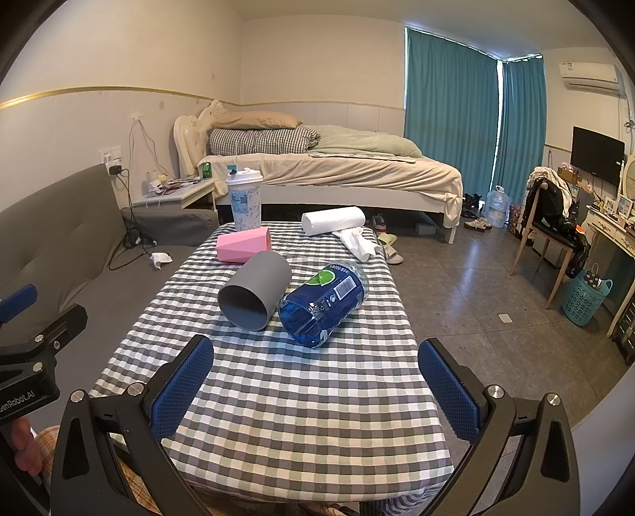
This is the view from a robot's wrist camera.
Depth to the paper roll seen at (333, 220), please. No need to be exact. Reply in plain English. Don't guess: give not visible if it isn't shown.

The paper roll seen at (333, 220) is at a depth of 0.6 m.

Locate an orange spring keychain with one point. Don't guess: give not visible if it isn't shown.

not visible

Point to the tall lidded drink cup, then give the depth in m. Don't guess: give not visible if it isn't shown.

(244, 200), 0.5 m

